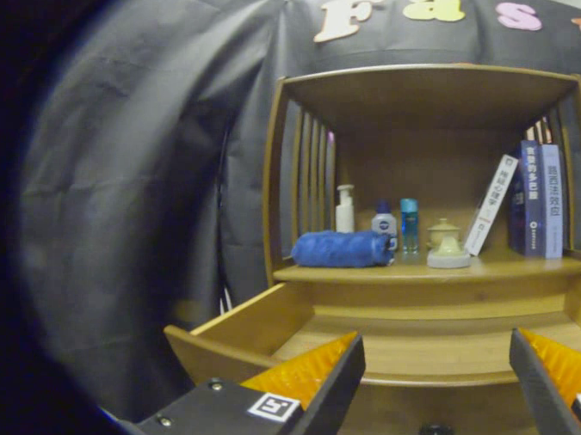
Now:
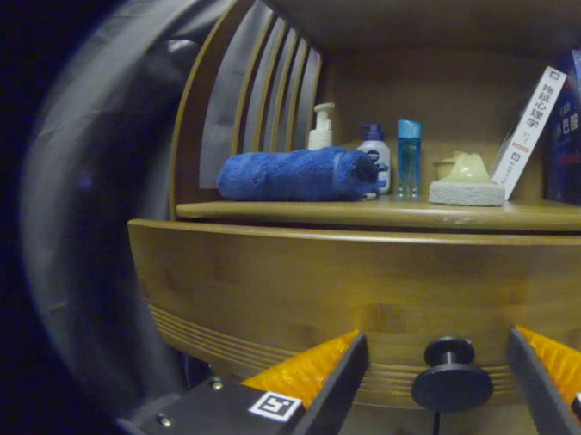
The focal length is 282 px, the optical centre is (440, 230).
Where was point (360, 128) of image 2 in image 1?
[373, 203]
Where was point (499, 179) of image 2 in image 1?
[470, 244]
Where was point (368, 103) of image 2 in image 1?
[373, 174]
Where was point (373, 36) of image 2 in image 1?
[375, 124]
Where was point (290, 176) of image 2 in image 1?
[346, 254]
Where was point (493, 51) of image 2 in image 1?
[467, 129]
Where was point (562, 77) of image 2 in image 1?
[514, 162]
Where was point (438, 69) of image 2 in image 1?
[426, 148]
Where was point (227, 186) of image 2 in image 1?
[303, 259]
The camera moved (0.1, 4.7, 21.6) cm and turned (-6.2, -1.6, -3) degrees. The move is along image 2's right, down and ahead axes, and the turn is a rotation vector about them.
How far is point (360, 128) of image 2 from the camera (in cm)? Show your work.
Same point in image 1: (373, 203)
Lens distortion: too large to triangulate
Depth ≈ 51.2 cm
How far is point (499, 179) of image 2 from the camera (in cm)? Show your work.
Same point in image 1: (470, 244)
Lens distortion: too large to triangulate
Depth ≈ 37.6 cm
